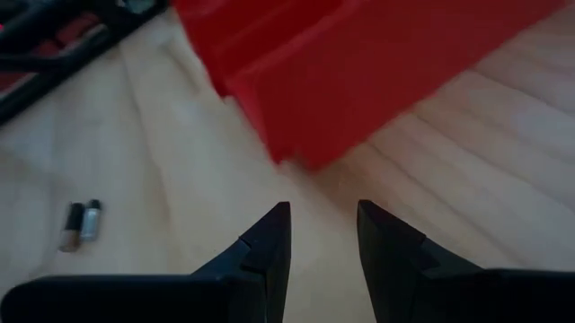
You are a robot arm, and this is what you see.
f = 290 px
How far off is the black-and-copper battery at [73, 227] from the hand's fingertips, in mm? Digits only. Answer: 270
